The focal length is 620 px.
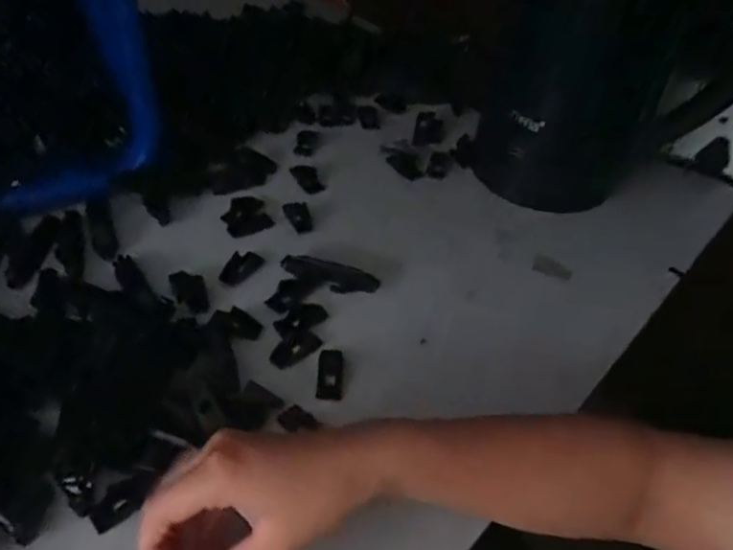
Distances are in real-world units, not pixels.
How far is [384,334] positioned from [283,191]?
190 millimetres

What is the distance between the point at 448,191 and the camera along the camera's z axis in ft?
2.038

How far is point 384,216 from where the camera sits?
572 millimetres

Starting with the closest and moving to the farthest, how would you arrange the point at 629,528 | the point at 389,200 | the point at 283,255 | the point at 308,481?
the point at 308,481
the point at 629,528
the point at 283,255
the point at 389,200

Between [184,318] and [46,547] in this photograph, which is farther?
[184,318]

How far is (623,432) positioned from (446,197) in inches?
11.68

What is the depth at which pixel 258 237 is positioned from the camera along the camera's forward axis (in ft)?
1.805

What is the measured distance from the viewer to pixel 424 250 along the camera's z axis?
55.0 centimetres

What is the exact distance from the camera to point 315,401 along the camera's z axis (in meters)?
0.437

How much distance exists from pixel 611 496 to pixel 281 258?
30.5 cm

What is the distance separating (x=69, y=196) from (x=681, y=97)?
1.833 ft

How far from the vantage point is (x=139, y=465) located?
0.385 metres

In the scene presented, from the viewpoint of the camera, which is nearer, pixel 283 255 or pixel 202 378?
pixel 202 378

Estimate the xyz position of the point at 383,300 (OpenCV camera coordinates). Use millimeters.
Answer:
(14, 21, 514)

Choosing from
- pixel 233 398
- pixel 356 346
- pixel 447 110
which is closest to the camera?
pixel 233 398

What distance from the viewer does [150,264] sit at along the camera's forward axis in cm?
51.2

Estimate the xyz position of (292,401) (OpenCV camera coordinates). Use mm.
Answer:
(-51, 88, 430)

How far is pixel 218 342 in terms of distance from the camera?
0.457 meters

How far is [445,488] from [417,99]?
51.3 cm

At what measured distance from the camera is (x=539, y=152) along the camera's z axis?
655 mm

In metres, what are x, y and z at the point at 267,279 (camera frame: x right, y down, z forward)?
(-0.082, 0.004, 0.510)

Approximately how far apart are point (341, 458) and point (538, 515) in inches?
5.06

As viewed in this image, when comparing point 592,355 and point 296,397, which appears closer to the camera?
point 296,397
